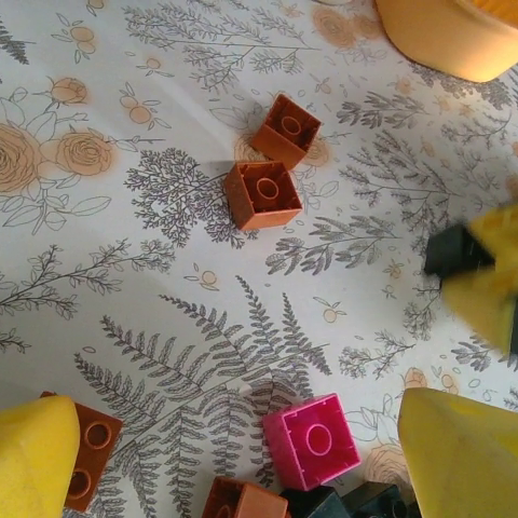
Were this image turned on its side clockwise, would the pink lego at (313, 440) be shown below or above the orange lego at (92, 454)?
=> below
If the pink lego at (313, 440) should be pushed toward the orange lego at (92, 454), do the fingers go on its left or right side in the camera image?
=> right
